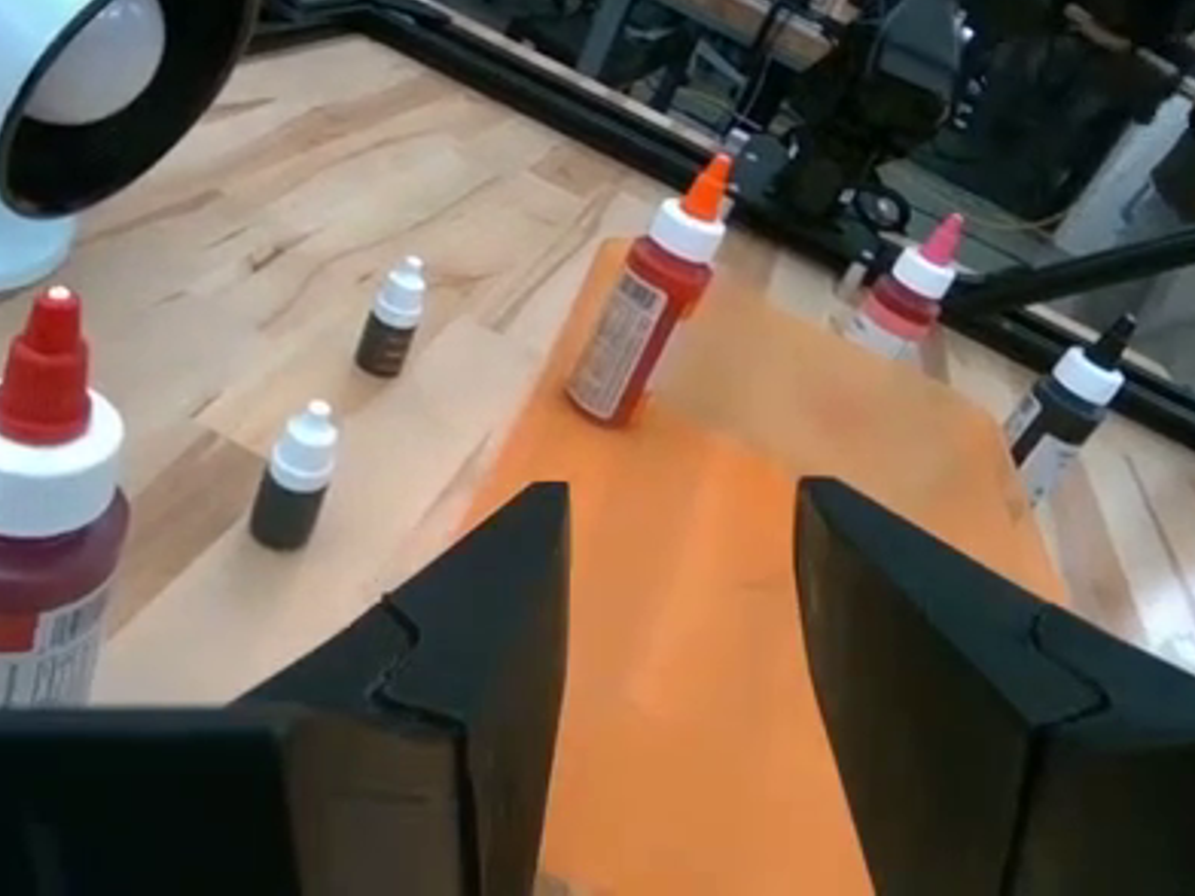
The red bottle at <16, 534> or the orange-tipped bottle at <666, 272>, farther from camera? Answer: The orange-tipped bottle
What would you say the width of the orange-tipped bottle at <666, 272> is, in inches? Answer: 1.2 in
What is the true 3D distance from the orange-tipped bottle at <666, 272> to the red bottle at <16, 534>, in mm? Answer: 264 mm
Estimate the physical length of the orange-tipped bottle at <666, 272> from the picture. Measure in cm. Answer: 12.1 cm
